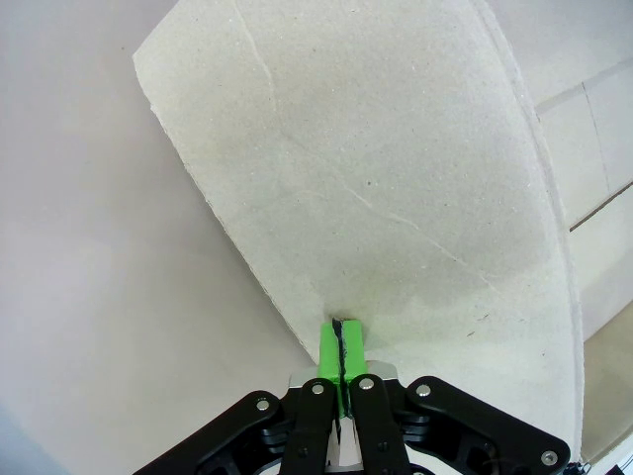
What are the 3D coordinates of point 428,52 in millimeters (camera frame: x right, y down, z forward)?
(33, -55, 91)

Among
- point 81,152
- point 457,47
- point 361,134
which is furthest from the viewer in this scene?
point 81,152

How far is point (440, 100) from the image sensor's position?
97mm

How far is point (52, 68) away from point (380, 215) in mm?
212

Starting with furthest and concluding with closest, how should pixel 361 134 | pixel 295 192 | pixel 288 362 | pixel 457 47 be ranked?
pixel 288 362, pixel 295 192, pixel 361 134, pixel 457 47

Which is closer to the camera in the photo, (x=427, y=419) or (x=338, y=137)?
(x=427, y=419)

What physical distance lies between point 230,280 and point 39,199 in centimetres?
14.3

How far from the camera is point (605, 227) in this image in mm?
217

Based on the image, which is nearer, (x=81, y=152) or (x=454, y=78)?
(x=454, y=78)

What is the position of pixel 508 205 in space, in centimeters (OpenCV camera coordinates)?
(6.3, -1.2, 10.5)

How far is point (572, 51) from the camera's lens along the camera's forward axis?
6.77 inches

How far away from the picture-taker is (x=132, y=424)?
25.1 centimetres

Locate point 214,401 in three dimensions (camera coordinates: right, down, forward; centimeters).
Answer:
(-7.5, 12.0, 24.4)

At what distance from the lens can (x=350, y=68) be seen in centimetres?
10.3

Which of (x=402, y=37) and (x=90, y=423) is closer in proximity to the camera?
(x=402, y=37)

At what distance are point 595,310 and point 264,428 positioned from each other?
11.91 inches

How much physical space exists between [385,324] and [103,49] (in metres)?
0.21

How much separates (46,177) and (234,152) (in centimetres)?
14.6

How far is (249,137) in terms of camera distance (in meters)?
0.13

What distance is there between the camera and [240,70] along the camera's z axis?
0.12 meters

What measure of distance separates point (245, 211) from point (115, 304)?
13.3cm

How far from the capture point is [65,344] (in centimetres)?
22.3

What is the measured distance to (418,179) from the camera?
0.372 feet
